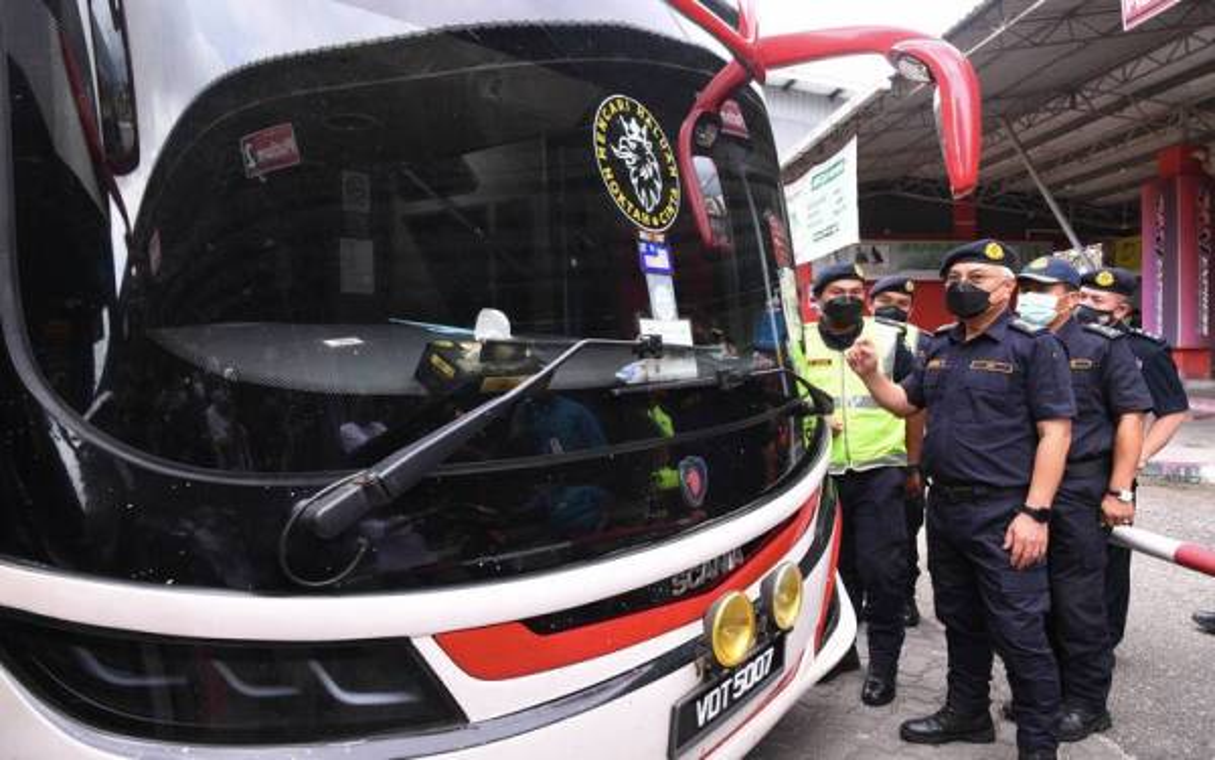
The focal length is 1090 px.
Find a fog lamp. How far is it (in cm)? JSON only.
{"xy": [732, 629], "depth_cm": 272.2}
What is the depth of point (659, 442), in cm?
267.9
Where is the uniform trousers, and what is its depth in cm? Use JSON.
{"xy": [1080, 592], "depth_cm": 370.2}
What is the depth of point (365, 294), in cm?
242.5
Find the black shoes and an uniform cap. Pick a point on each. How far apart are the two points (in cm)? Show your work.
Black shoes: at (950, 728), depth ≈ 372.3 cm
Uniform cap: at (981, 254), depth ≈ 358.8 cm
Difference across the image ≈ 160.3 cm
Depth difference = 372.3 - 358.8 = 13.5 cm
Total distance = sqrt(difference across the image^2 + depth difference^2) = sqrt(160.3^2 + 13.5^2) = 160.9 cm
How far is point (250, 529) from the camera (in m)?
2.24
